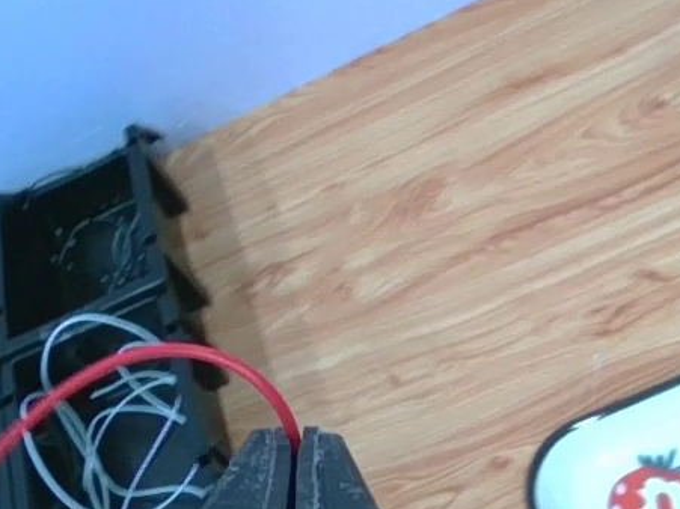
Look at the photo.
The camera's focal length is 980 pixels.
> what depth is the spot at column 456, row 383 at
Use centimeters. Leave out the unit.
57.7
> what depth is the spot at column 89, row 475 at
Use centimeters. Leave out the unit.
59.9
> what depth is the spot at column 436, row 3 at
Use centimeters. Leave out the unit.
72.0
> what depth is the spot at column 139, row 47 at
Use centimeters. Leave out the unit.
66.9
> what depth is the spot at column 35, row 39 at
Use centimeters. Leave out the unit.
63.9
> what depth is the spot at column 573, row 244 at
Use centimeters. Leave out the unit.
60.1
